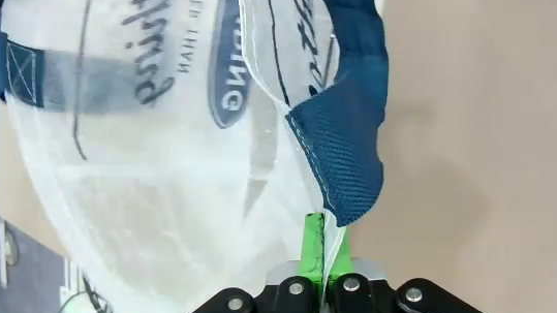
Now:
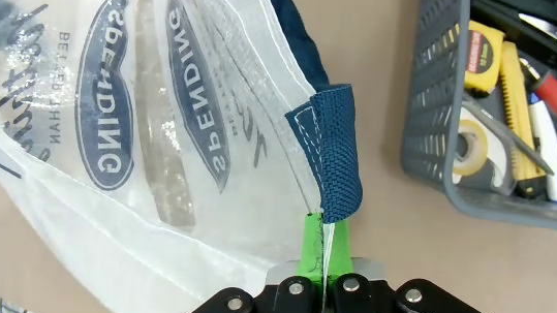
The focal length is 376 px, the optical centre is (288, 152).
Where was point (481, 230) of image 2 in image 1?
[524, 243]
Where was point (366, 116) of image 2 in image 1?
[415, 129]
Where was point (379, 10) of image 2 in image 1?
[429, 28]
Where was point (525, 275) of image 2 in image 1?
out of view
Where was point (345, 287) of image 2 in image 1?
on the gripper
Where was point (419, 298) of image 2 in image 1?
on the gripper
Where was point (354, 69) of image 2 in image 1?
[405, 85]
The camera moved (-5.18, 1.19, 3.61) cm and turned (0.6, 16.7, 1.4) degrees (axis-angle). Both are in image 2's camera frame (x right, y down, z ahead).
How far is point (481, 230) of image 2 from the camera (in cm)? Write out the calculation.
Same point in image 1: (524, 243)
Lens distortion: too large to triangulate
Depth ≈ 32.4 cm
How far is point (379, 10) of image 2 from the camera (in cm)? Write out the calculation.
Same point in image 1: (429, 28)
Lens distortion: too large to triangulate
Depth ≈ 32.3 cm
